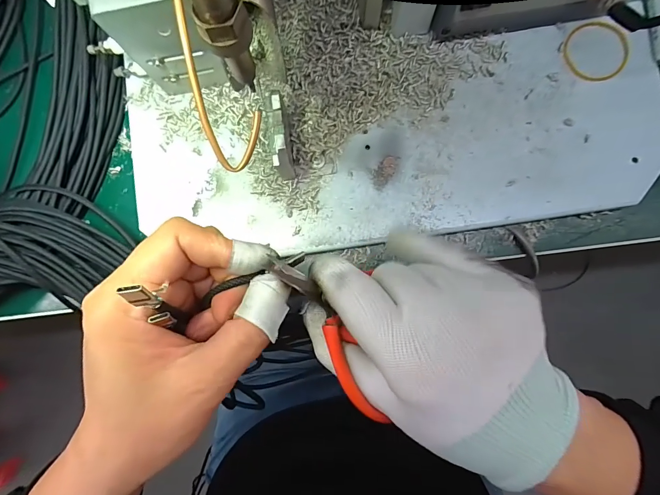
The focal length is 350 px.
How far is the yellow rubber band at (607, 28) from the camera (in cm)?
25.6
